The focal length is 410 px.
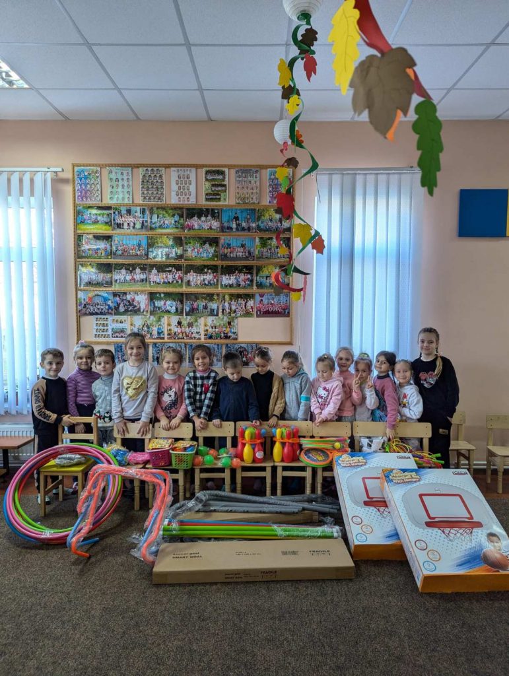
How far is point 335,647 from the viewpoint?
1.74 meters

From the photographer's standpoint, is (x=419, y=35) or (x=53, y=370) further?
(x=53, y=370)

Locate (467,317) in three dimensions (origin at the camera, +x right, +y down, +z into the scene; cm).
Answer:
(196, -19, 377)

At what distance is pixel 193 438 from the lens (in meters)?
3.40

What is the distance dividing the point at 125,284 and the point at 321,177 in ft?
6.58

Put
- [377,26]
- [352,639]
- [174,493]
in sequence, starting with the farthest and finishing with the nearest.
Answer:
[174,493]
[352,639]
[377,26]

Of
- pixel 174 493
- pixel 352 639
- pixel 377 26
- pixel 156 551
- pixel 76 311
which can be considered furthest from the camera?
pixel 76 311

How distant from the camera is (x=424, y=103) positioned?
0.75m

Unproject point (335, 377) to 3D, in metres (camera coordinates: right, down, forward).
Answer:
(0.66, 0.33, 3.37)

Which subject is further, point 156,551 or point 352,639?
point 156,551

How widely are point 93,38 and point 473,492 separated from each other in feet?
12.0

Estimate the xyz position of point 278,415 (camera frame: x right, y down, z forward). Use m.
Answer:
(0.20, 0.63, 3.33)

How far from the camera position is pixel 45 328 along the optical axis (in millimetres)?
3693

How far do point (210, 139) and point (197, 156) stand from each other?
193 millimetres

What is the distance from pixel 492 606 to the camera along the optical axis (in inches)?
78.8

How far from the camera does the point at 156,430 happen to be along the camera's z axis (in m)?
3.16

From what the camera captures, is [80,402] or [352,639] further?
[80,402]

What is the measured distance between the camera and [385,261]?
366cm

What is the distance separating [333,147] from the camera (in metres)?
3.66

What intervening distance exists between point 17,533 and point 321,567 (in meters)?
1.81

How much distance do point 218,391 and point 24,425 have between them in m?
1.89

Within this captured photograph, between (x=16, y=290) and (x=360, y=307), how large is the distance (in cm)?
309

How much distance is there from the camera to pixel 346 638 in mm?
1797
